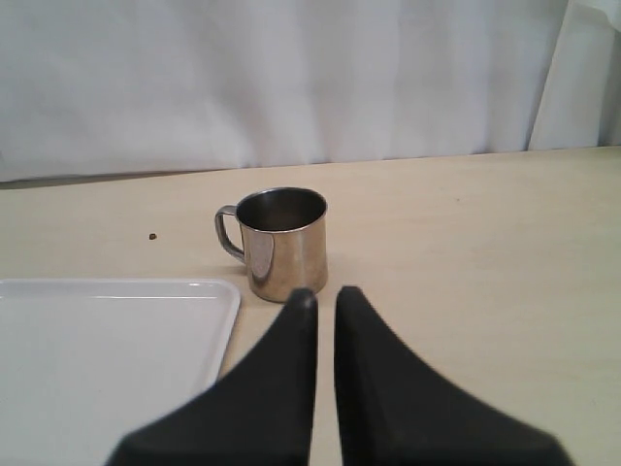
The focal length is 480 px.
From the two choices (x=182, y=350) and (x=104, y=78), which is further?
(x=104, y=78)

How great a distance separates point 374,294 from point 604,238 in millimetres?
262

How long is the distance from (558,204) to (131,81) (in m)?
0.55

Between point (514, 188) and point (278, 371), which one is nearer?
point (278, 371)

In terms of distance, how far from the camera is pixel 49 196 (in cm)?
65.6

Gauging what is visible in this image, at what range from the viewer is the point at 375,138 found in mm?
687

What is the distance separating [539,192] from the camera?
0.60 m

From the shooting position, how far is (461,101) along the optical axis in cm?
66.5

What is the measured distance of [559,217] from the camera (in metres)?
0.54

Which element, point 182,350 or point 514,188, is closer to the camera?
point 182,350

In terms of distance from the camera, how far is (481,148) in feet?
2.33

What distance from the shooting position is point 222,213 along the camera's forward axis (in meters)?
0.45

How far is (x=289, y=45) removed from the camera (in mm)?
607

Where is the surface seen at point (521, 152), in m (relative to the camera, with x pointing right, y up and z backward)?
(0.313, 0.090, -0.712)

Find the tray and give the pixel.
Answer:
[98, 340]

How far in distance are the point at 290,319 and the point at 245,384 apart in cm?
2.6

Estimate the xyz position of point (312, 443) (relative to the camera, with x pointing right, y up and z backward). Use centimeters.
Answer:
(0.2, -14.7, -30.9)

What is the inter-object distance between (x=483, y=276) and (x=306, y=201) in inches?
7.16
